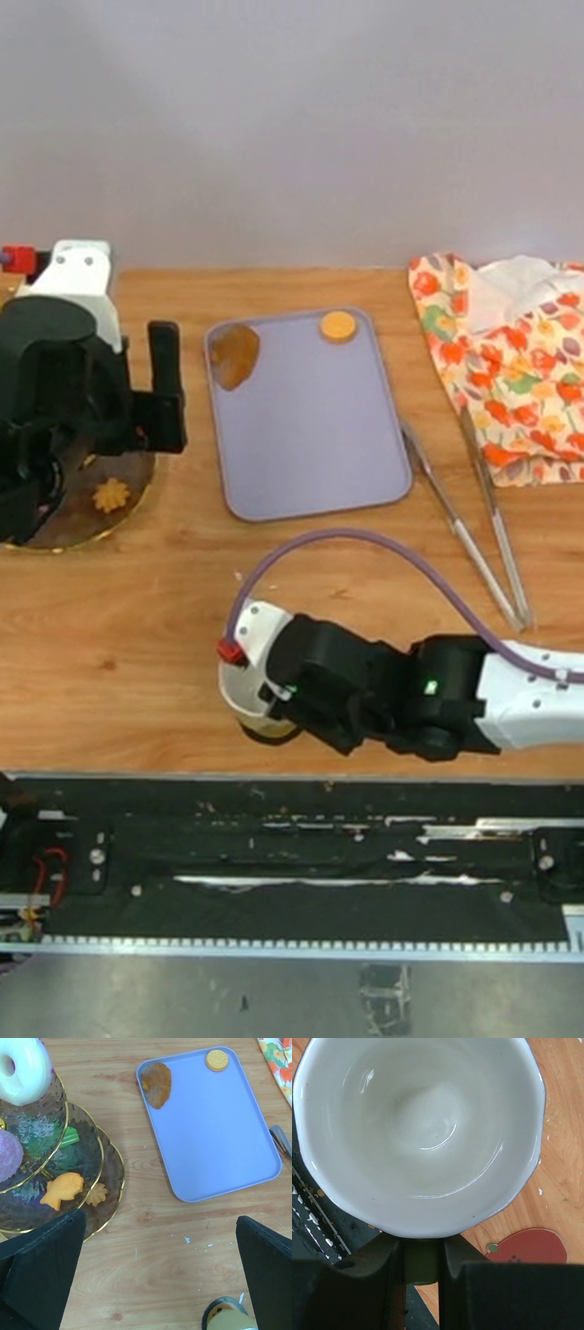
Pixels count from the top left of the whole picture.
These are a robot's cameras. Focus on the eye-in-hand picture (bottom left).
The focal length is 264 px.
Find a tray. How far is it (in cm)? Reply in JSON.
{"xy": [221, 1130], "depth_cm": 52.1}
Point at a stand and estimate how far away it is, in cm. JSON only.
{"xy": [81, 1130], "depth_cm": 37.0}
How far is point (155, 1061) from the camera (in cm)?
54.7
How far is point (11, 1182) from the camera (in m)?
0.242
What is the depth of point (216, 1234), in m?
0.474
